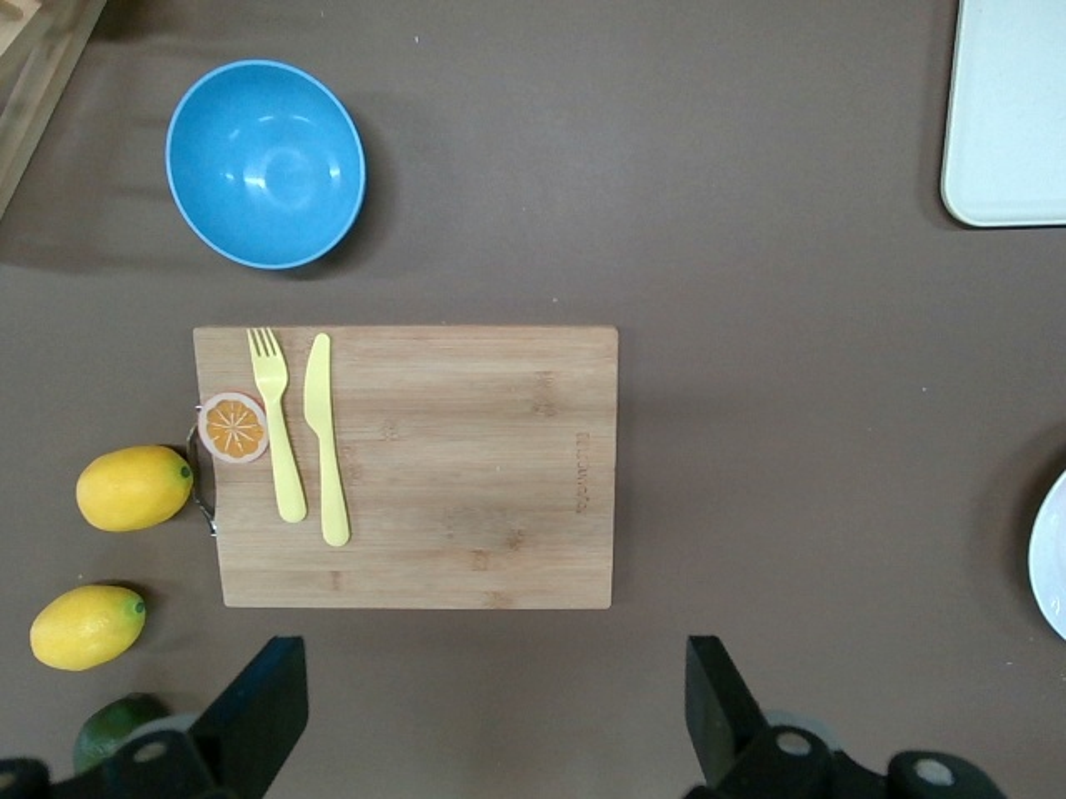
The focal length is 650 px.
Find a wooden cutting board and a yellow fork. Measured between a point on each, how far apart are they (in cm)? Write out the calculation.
Wooden cutting board: at (407, 465), depth ~ 51.8 cm
Yellow fork: at (278, 425), depth ~ 50.5 cm
Difference across the image ~ 10.4 cm
Depth difference = 51.8 - 50.5 = 1.3 cm
Total distance = sqrt(difference across the image**2 + depth difference**2) = sqrt(10.4**2 + 1.3**2) = 10.5 cm
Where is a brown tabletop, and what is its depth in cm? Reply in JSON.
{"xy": [767, 418], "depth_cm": 52.4}
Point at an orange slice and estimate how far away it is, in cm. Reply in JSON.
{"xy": [235, 428], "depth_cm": 50.8}
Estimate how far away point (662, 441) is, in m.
0.528
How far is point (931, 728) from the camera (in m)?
0.583
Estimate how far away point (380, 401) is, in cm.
50.7
